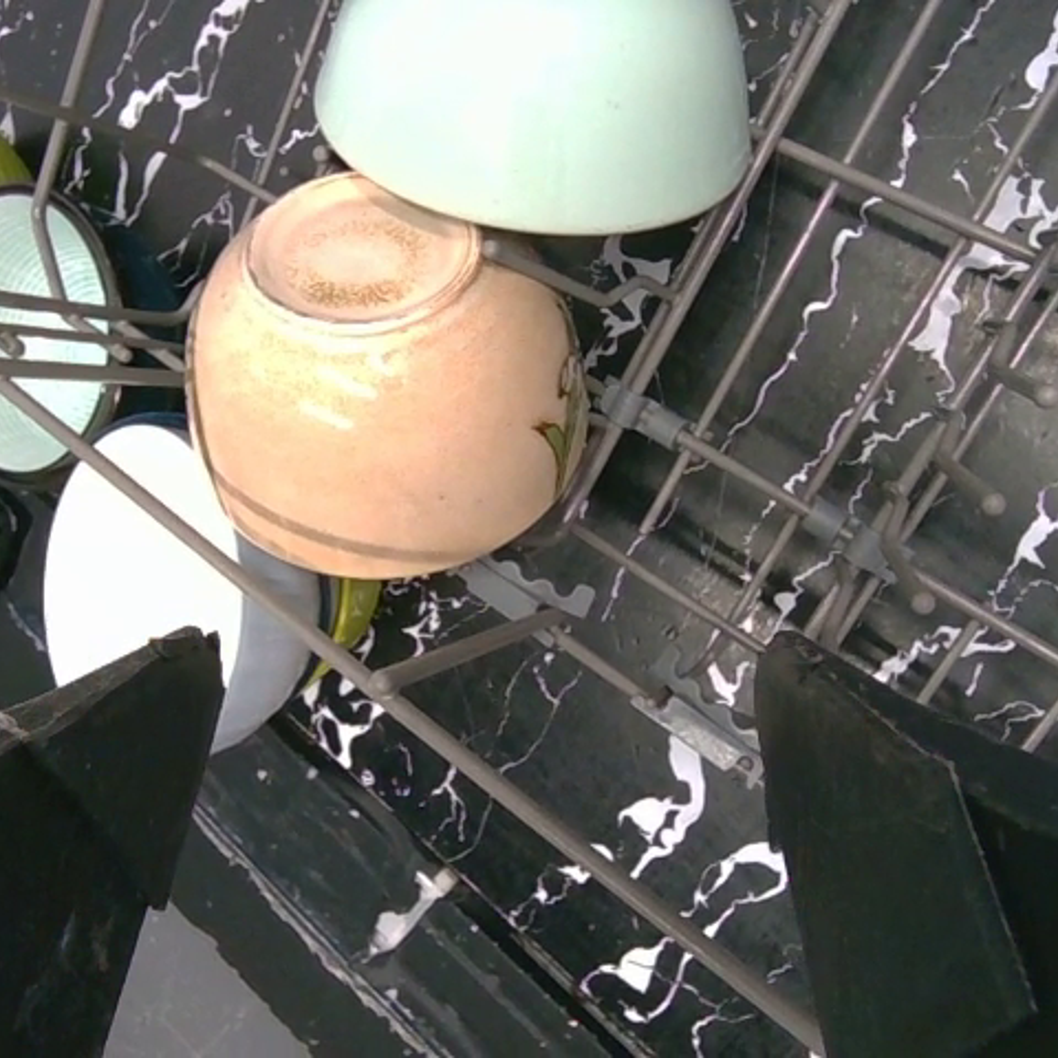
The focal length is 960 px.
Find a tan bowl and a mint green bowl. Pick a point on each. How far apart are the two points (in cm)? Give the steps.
Tan bowl: pixel (382, 386), depth ~ 22.3 cm
Mint green bowl: pixel (545, 115), depth ~ 21.7 cm
Offset in the image plane ~ 7.2 cm
Depth offset = 22.3 - 21.7 = 0.6 cm
Total distance = sqrt(offset in the image plane**2 + depth offset**2) = sqrt(7.2**2 + 0.6**2) = 7.2 cm
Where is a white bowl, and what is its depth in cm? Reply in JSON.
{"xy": [128, 585], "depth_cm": 32.8}
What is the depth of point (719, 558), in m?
0.336
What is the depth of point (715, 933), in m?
0.351
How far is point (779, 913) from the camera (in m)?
0.339
